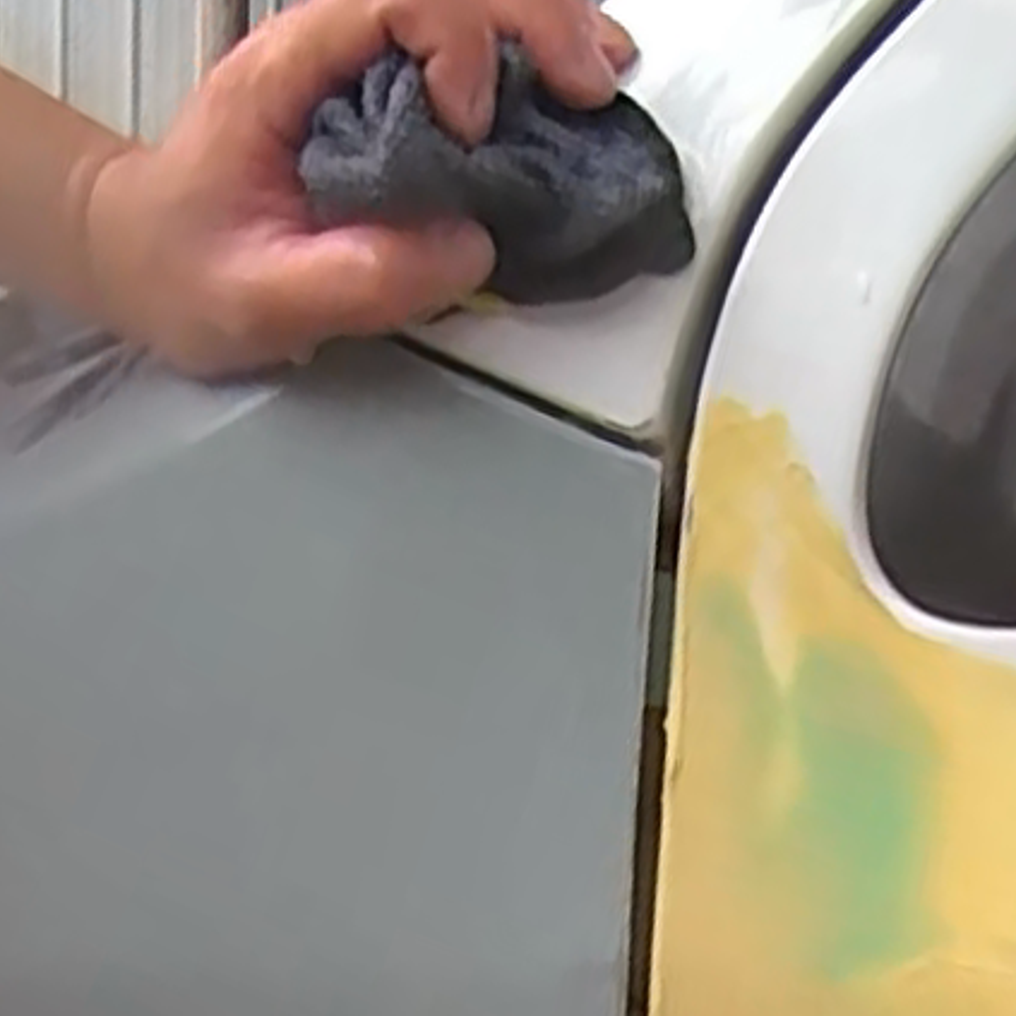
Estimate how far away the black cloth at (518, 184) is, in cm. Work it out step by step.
Opposite edges: (325, 99), (694, 257)
Real size ≈ 8.4 cm
Apparent size = sqrt((694 - 325)^2 + (257 - 99)^2) = 401 px
Focal length ≈ 1600 px
Depth = focal length * real size / apparent size = 1600 * 8.4 / 401 = 33.5 cm
